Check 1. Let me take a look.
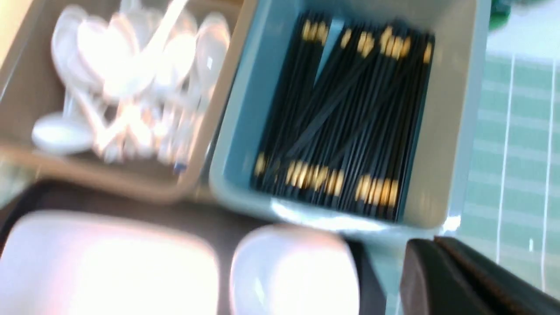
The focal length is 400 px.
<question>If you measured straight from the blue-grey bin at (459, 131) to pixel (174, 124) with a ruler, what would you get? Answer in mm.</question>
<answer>272 millimetres</answer>
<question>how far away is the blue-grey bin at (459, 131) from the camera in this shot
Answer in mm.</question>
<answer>360 millimetres</answer>
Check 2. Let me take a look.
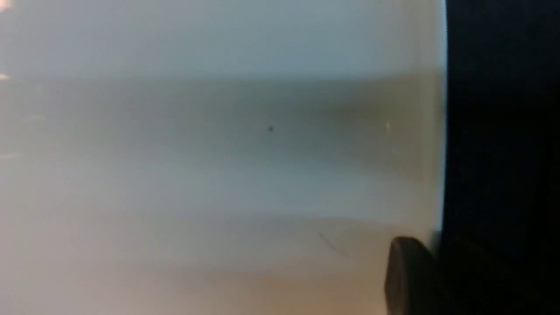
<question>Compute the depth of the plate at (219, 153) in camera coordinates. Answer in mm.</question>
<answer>137 millimetres</answer>
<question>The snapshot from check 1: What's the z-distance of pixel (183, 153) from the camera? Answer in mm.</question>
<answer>396 millimetres</answer>
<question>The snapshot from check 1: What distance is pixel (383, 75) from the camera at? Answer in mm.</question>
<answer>449 millimetres</answer>
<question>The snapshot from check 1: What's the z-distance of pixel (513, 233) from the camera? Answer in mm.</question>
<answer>423 millimetres</answer>
